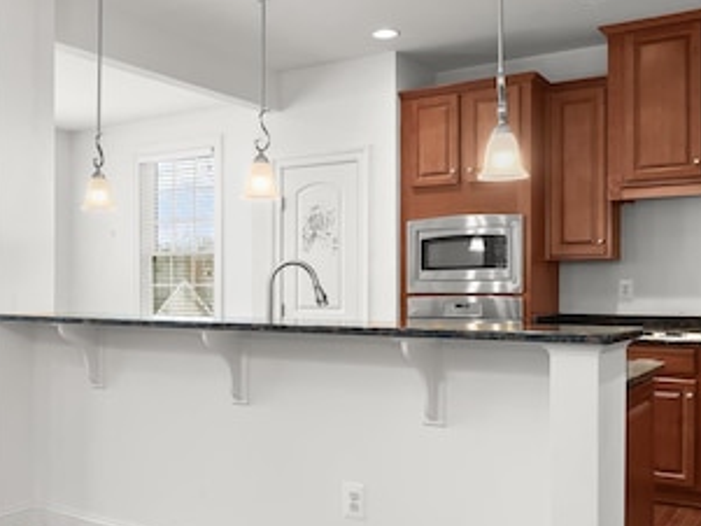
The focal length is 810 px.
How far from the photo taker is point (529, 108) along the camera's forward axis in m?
5.25

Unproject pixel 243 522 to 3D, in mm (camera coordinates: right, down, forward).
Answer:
(-434, 1039, 3177)

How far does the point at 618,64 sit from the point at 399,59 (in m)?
1.43

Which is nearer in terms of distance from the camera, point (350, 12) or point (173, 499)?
point (173, 499)

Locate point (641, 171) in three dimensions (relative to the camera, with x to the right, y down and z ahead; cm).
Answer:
(167, -53, 496)

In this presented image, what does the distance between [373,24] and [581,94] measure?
4.57ft

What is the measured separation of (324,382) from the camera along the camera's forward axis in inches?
118

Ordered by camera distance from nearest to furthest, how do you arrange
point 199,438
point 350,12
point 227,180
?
point 199,438 → point 350,12 → point 227,180

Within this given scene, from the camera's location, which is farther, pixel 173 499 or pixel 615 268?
pixel 615 268

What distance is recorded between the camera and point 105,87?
636cm

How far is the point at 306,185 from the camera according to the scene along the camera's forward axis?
19.8ft

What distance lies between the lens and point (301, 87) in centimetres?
607

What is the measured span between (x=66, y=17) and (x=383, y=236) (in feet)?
8.50

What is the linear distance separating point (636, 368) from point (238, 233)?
169 inches

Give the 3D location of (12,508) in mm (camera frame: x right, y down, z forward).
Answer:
(-1611, 1172, 3657)

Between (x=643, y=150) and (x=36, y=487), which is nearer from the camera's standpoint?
(x=36, y=487)

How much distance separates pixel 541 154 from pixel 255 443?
3079mm

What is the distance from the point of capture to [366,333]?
8.69 ft

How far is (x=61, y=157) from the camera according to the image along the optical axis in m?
8.30

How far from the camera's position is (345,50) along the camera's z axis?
18.4 feet

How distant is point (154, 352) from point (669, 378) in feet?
9.51

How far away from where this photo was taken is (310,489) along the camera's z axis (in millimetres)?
3017

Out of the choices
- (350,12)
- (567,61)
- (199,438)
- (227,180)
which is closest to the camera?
(199,438)
